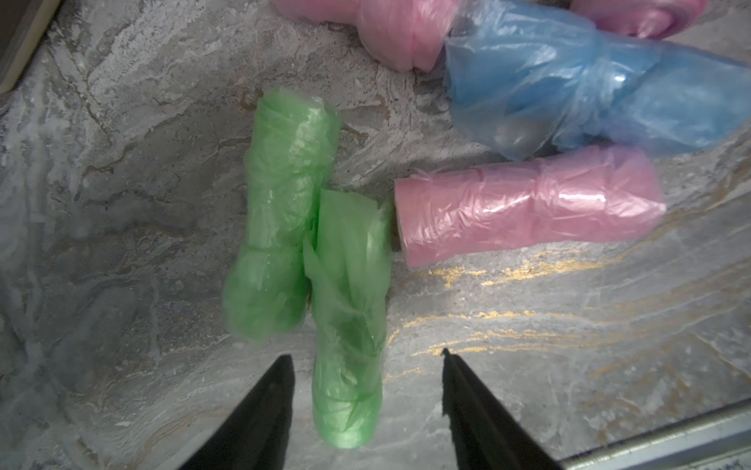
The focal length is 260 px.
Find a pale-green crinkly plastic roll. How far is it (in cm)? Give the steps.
Pixel: (348, 265)
Endpoints: (313, 317), (385, 322)
Span in the image = √((385 − 313)² + (322 − 317)²) = 72 px
True span ≈ 3.5 cm
Distance from the camera = focal length × true span / span in the image = 260 × 3.5 / 72 = 12.6 cm
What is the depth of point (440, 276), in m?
0.150
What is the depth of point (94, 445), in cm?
19.6
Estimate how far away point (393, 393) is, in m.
0.162
